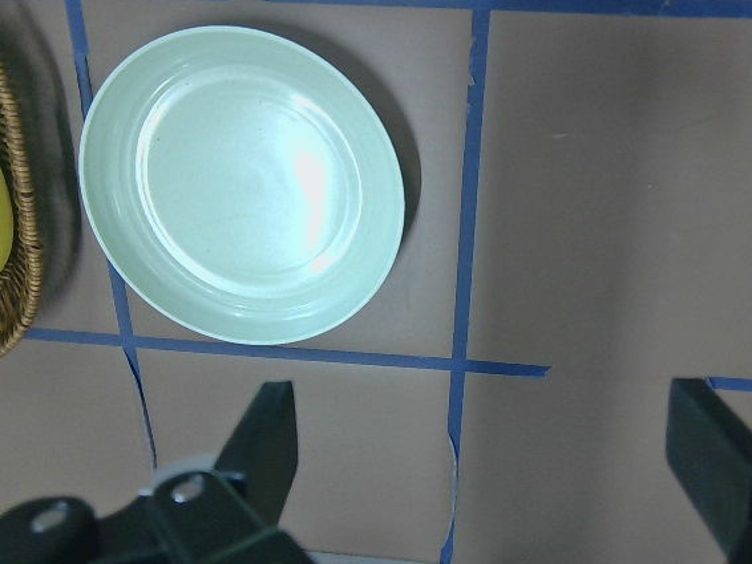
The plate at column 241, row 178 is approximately 196 millimeters in width.
